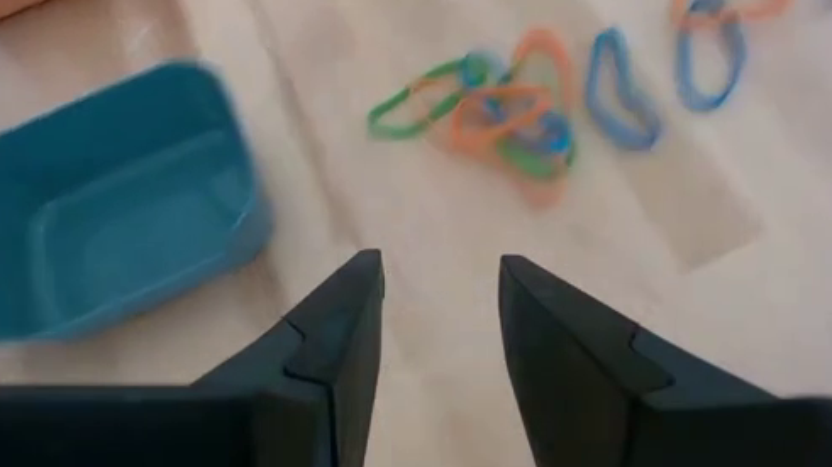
Operator: what's the forward distance to the blue basket at x=107, y=203 from the fingertips along the tool axis
Measure in mm. No need to be exact. Use a full sentence.
Robot: The gripper's remaining advance to be level with the blue basket at x=107, y=203 is 193mm.
Operator: Gripper needs to go left or right to reach the blue basket at x=107, y=203? Use a full sentence.
Robot: The blue basket at x=107, y=203 is positioned to the gripper's left.
